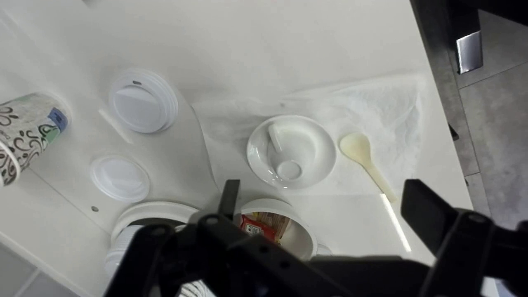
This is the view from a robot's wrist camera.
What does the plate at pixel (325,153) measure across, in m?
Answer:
Probably around 0.119m.
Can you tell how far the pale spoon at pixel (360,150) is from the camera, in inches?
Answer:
The depth is 15.5in.
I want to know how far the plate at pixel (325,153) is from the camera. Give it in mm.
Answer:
Depth: 397mm.
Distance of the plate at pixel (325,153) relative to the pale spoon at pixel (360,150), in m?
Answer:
roughly 0.045m
